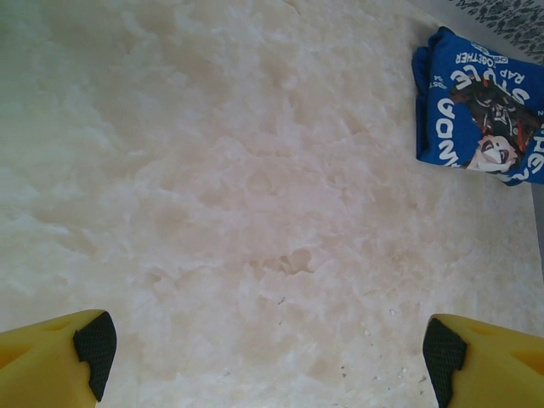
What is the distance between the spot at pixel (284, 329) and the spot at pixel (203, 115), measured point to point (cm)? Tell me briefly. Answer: 22.7 centimeters or so.
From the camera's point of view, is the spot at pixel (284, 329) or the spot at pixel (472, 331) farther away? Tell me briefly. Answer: The spot at pixel (284, 329), by depth.
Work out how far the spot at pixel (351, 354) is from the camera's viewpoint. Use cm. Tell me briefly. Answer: Around 37.6 centimeters.
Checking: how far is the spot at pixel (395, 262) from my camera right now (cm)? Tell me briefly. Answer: That's 43.4 centimeters.
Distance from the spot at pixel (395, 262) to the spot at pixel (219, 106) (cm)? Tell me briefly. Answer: It's about 29.3 centimeters.
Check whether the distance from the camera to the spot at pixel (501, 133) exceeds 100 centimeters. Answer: no
